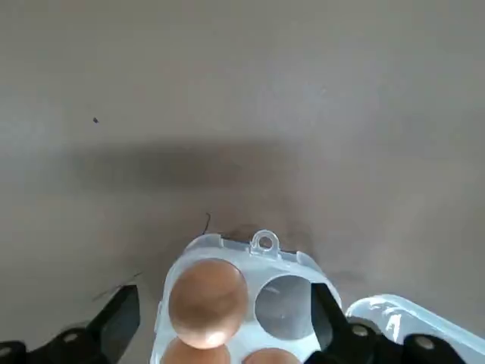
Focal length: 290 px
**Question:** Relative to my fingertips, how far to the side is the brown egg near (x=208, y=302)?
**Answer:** 9 millimeters to the left

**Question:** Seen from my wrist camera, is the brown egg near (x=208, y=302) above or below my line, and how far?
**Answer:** 5 millimeters down

